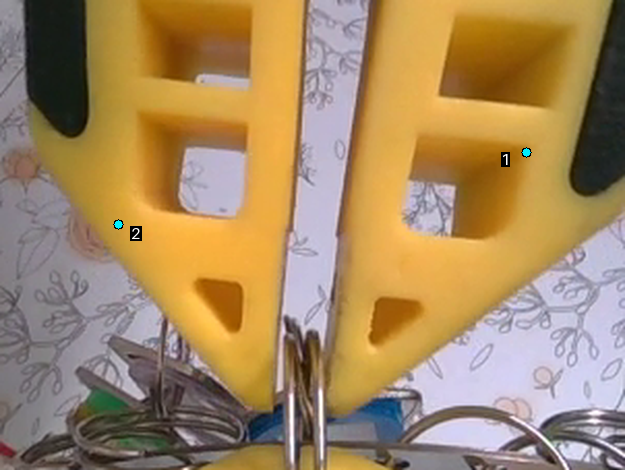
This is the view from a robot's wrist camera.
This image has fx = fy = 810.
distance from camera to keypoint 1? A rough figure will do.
about 78 mm
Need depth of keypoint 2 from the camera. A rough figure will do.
about 80 mm
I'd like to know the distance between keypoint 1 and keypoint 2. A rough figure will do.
about 41 mm
